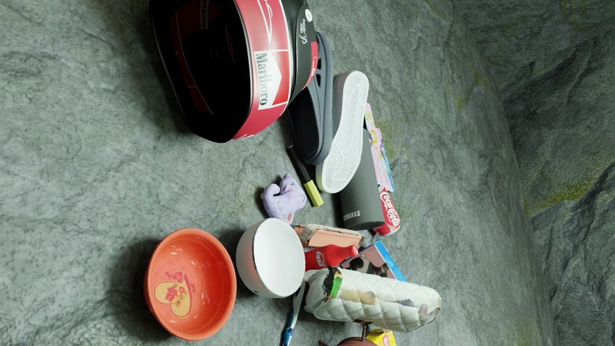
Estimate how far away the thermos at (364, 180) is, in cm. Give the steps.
Edge pixels: (363, 128), (381, 225)
True size across the line of sight: about 20.6 cm
Size in pixels = sqrt((381 - 363)^2 + (225 - 128)^2) = 99 px
Focal length: about 440 px
Depth = focal length * true size / size in pixels = 440 * 20.6 / 99 = 91.6 cm
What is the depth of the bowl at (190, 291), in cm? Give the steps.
Edge pixels: (190, 228), (190, 340)
True size across the line of sight: about 13.5 cm
Size in pixels = 340 - 228 = 112 px
Depth = focal length * true size / size in pixels = 440 * 13.5 / 112 = 53.0 cm
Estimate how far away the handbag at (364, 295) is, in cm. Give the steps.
Edge pixels: (307, 290), (440, 311)
True size across the line of sight: about 21.6 cm
Size in pixels = sqrt((440 - 307)^2 + (311 - 290)^2) = 135 px
Depth = focal length * true size / size in pixels = 440 * 21.6 / 135 = 70.4 cm
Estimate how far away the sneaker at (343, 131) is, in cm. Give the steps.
Edge pixels: (357, 70), (332, 193)
True size across the line of sight: about 25.0 cm
Size in pixels = sqrt((357 - 332)^2 + (193 - 70)^2) = 126 px
Depth = focal length * true size / size in pixels = 440 * 25.0 / 126 = 87.3 cm
